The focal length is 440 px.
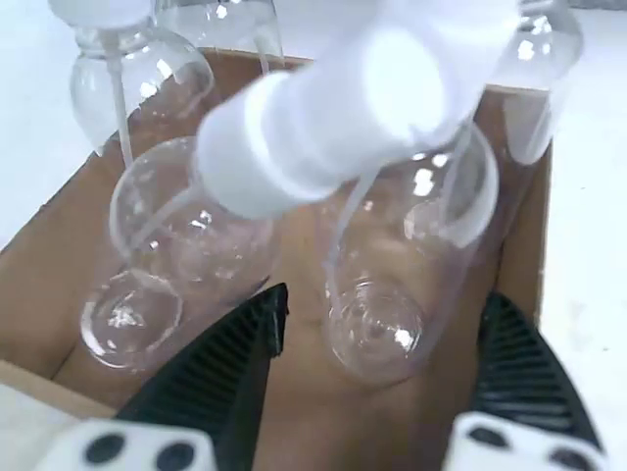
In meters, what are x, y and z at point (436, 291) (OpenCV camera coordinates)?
(0.047, 0.023, 0.180)

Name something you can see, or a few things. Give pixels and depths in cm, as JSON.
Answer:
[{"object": "leaning bottle", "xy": [392, 285], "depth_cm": 18.2}]

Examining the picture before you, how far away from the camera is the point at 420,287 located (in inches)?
7.14

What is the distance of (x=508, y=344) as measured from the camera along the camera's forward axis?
0.110 m

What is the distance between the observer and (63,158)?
225mm

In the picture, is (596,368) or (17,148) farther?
(17,148)

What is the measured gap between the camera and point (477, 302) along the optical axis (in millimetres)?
177

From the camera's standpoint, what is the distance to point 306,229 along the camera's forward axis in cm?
20.1

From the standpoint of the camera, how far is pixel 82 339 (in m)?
0.178

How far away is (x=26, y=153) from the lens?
22.8 centimetres

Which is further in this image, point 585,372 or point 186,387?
point 585,372

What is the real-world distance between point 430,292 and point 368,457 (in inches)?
2.63

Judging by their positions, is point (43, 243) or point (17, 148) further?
point (17, 148)

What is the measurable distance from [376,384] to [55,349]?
122 millimetres

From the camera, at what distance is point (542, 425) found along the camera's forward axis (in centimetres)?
8.6

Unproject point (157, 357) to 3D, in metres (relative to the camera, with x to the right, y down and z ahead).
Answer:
(-0.063, 0.046, 0.168)

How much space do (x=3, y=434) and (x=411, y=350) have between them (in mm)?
148

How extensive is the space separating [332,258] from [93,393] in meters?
0.105
